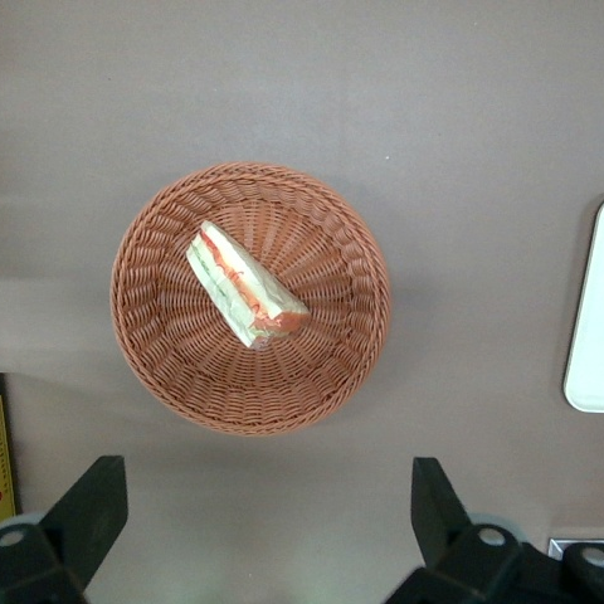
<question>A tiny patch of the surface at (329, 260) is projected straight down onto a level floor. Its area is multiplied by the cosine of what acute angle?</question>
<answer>1 degree</answer>
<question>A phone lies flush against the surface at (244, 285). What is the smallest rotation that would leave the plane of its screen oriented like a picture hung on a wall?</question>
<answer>48 degrees</answer>
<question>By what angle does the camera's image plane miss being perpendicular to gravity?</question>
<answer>12 degrees</answer>
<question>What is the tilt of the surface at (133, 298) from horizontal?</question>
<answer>60 degrees</answer>
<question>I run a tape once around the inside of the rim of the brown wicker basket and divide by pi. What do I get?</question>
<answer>272 mm</answer>
